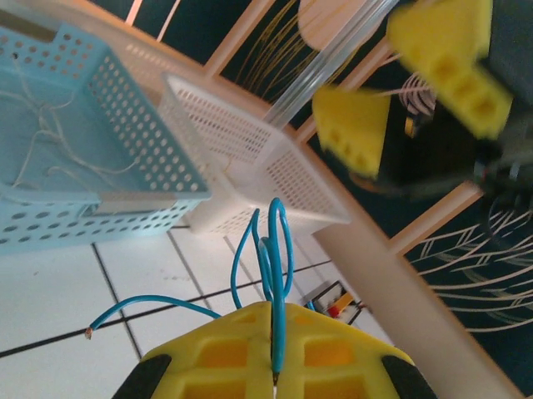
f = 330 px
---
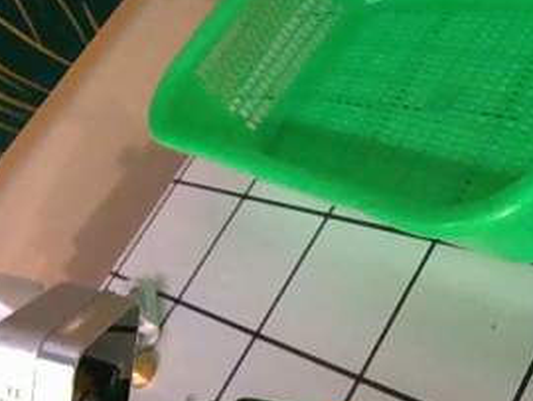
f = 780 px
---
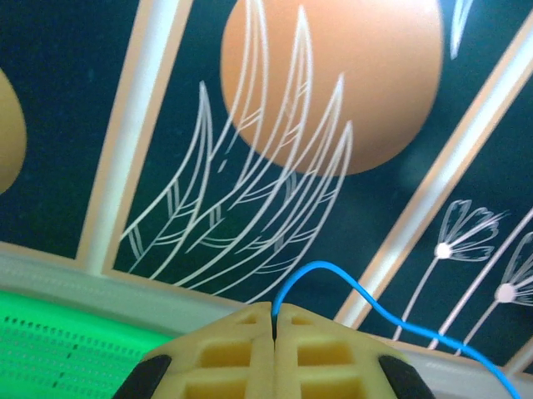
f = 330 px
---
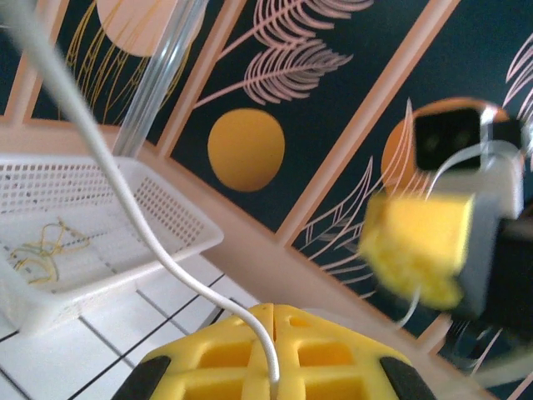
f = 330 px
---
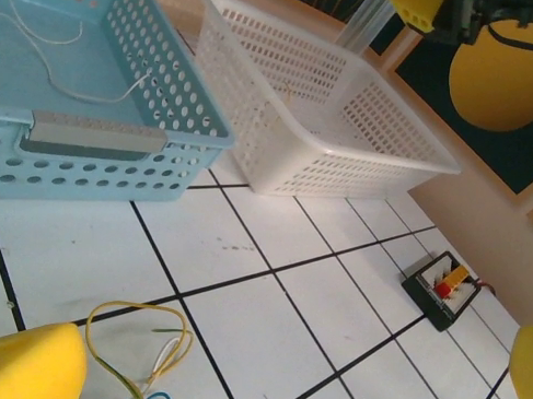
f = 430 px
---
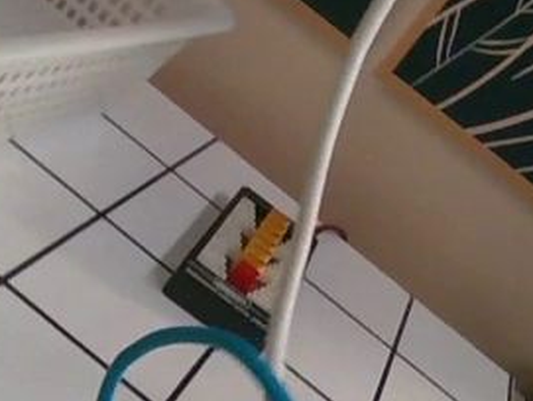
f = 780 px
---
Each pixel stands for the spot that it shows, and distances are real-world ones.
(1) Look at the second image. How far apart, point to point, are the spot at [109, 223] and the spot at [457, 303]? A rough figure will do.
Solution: Measured in 3D, the distance from the spot at [109, 223] to the spot at [457, 303] is 17 in.
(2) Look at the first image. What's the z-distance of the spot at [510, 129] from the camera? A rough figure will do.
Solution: The spot at [510, 129] has a depth from the camera of 5 in.
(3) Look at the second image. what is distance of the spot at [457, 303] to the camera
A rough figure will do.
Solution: The spot at [457, 303] sits 18 in from the camera.
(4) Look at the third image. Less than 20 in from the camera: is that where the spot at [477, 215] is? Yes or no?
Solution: yes
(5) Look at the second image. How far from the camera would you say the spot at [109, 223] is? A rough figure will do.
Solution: Seen from the camera, the spot at [109, 223] lies at a depth of 30 in.
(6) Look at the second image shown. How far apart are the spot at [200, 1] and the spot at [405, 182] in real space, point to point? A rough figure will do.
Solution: Going straight from the spot at [200, 1] to the spot at [405, 182] covers 15 in.
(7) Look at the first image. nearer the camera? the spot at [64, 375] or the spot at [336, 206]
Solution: Of the spot at [64, 375] and the spot at [336, 206], nearest the camera position is the spot at [64, 375].
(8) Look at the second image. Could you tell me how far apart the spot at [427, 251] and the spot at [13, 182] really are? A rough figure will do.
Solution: The spot at [427, 251] and the spot at [13, 182] are 16 in apart.
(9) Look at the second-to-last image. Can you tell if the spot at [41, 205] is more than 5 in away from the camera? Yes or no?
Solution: yes
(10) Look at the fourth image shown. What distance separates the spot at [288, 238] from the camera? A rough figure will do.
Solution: Seen from the camera, the spot at [288, 238] lies at a depth of 28 in.
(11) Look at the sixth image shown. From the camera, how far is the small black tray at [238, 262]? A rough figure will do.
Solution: Relative to the camera, the small black tray at [238, 262] sits at a depth of 18 in.
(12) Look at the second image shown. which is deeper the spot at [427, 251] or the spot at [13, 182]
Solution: Ranking the spot at [427, 251] and the spot at [13, 182] by depth, the farther comes out as the spot at [13, 182].
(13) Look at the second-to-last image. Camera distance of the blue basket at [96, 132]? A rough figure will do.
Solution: In camera coordinates, the blue basket at [96, 132] has a depth of 10 in.
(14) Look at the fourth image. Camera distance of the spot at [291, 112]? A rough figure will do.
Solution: Along the camera's viewing axis, the spot at [291, 112] is 26 in out.
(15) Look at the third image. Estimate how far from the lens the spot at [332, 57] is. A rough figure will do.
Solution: The distance between the camera and the spot at [332, 57] comes out to 13 in.
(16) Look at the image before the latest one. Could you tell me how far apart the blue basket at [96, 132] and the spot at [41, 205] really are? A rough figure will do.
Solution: The spot at [41, 205] lies at a distance from the blue basket at [96, 132] of about 3 in.
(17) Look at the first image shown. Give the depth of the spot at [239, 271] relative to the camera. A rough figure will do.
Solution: The distance between the lens and the spot at [239, 271] is 18 in.
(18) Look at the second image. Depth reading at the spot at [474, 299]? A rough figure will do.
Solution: The camera sees the spot at [474, 299] at a depth of 17 in.
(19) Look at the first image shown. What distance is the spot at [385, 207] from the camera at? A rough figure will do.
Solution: The z-distance from the camera to the spot at [385, 207] is 28 in.
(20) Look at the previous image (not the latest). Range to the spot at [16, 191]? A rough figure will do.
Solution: The spot at [16, 191] lies at roughly 11 in from the camera.
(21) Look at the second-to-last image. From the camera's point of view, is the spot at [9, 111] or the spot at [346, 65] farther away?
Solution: Looking at the spot at [346, 65] and the spot at [9, 111], the one further back is the spot at [346, 65].
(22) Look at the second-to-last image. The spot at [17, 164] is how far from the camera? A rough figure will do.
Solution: From where the picture was taken, the spot at [17, 164] is about 10 in away.
